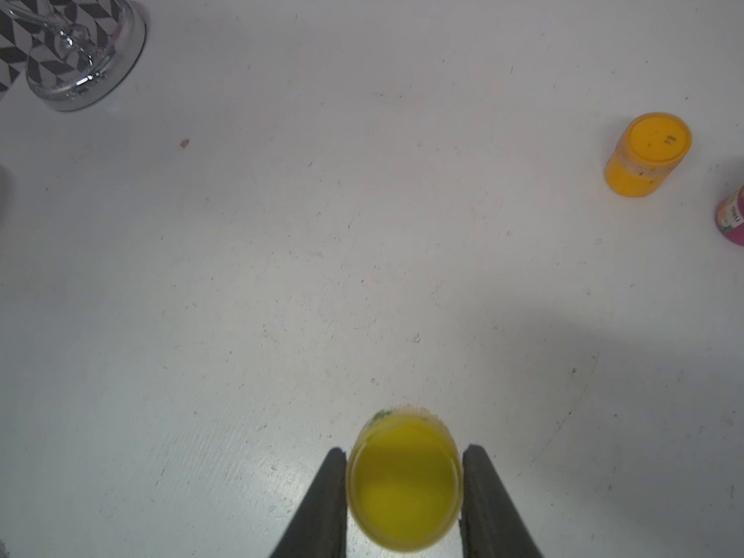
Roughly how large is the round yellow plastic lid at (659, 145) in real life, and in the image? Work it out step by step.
Real span ~ 3.4 cm
Edges: (656, 112), (661, 166)
Apparent span = sqrt((661 - 656)**2 + (166 - 112)**2) = 54 px
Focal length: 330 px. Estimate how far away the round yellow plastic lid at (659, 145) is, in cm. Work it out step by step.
Distance = focal length * real span / apparent span = 330 * 3.4 / 54 = 20.8 cm
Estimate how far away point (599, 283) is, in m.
0.21
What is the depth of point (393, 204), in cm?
25.5
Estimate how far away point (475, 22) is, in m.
0.30
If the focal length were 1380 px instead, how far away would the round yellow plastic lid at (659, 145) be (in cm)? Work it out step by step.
Distance = focal length * real span / apparent span = 1380 * 3.4 / 54 = 86.9 cm
